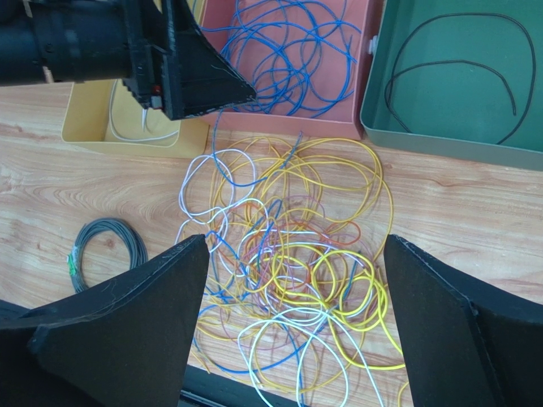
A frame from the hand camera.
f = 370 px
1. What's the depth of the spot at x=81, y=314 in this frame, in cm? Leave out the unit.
7.3
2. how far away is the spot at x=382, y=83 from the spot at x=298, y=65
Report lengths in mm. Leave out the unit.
104
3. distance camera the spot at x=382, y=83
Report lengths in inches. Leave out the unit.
15.4
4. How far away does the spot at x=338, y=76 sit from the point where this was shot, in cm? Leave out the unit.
41.2
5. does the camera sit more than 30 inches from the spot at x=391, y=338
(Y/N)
N.
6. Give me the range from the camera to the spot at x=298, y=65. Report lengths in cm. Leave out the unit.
43.4
